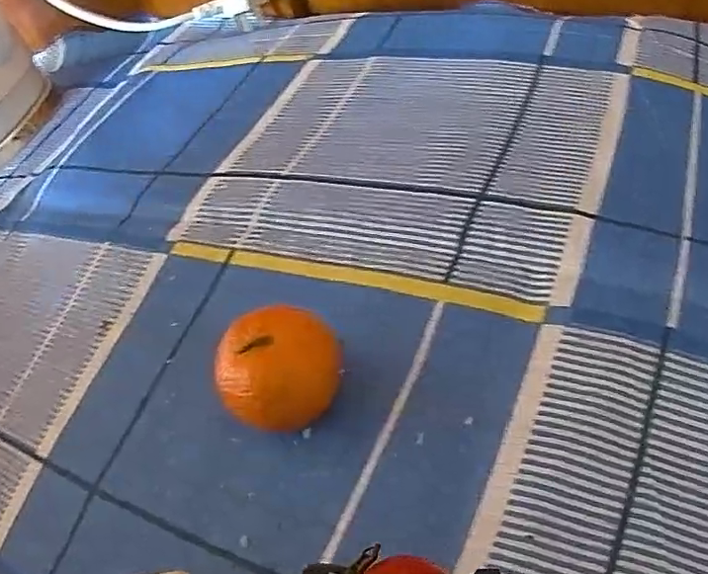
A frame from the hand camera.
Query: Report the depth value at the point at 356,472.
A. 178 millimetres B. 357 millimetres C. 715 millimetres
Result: A.
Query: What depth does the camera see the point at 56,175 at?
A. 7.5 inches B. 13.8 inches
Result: B.
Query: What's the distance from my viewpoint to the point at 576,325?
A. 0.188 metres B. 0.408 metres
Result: A.
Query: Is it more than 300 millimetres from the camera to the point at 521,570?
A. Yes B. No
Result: B.
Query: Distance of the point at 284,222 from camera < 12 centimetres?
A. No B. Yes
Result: A.
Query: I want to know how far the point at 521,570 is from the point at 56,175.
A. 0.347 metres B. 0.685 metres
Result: A.
